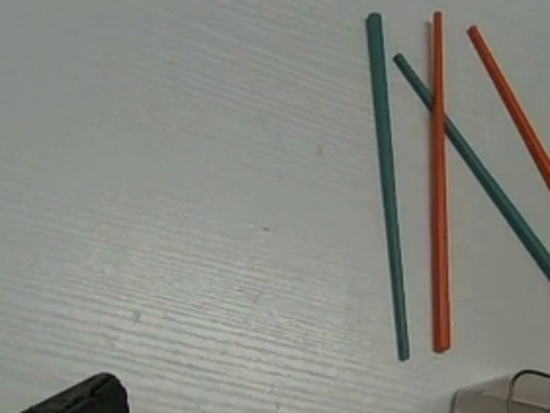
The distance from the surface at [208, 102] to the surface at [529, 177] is 18 cm.
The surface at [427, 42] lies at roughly 44 cm from the camera.
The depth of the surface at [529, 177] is 42 cm.
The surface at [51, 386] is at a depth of 33 cm.
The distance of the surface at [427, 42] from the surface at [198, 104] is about 14 cm.
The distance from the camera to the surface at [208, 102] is 39 cm.
